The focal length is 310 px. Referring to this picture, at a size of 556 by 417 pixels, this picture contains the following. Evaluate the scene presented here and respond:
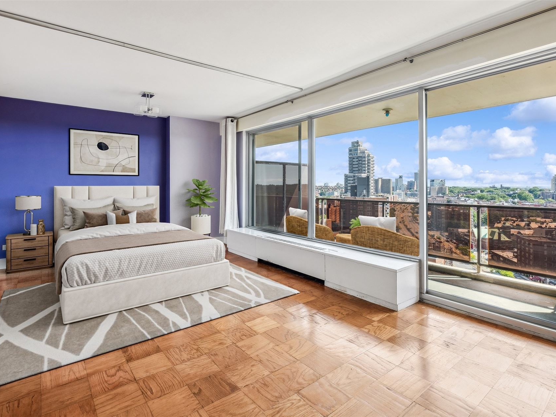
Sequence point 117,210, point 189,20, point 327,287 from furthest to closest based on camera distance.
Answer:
point 117,210, point 327,287, point 189,20

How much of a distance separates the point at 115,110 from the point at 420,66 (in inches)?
191

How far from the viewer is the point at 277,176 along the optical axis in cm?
532

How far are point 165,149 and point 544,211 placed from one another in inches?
223

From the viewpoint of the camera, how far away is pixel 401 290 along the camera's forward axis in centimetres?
306

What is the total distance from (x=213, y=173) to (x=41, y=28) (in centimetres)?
390

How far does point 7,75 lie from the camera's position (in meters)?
3.61

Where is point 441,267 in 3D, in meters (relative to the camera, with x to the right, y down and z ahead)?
(1.71, 0.62, 3.24)

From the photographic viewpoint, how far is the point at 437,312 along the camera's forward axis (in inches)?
119

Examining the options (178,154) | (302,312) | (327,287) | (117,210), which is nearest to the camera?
(302,312)

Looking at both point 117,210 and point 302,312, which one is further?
point 117,210

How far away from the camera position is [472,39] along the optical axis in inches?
105

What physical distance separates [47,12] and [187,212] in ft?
13.2

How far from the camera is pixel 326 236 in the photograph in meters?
4.45

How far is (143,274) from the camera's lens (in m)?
3.17

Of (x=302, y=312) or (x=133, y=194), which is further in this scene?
(x=133, y=194)

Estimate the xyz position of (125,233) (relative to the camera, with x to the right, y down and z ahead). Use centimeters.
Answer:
(-200, 33, 400)

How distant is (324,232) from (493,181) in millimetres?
2153

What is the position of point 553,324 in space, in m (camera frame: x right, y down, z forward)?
(2.20, 0.93, 2.50)

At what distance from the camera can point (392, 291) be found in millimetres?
3044

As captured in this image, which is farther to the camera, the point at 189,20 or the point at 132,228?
the point at 132,228

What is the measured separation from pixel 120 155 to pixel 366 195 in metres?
4.32

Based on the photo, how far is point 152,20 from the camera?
8.11ft
